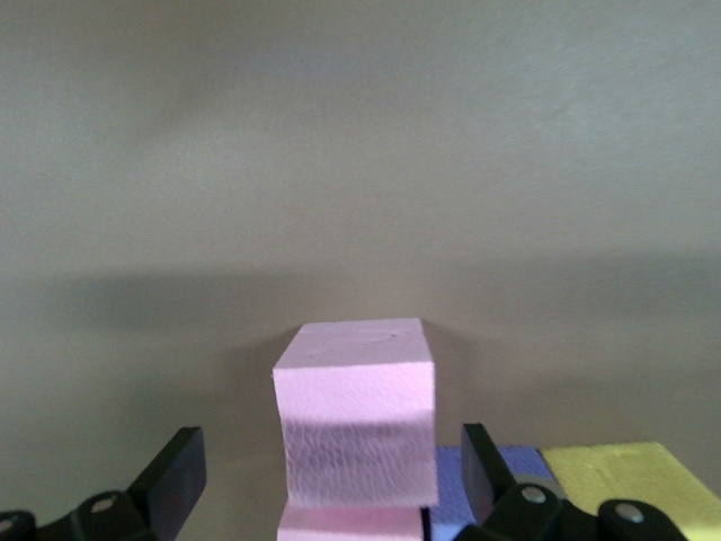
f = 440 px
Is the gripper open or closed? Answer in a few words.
It is open
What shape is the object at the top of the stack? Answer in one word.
Cube
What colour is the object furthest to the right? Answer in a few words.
Yellow
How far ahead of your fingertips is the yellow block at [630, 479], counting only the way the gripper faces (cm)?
2.8 centimeters
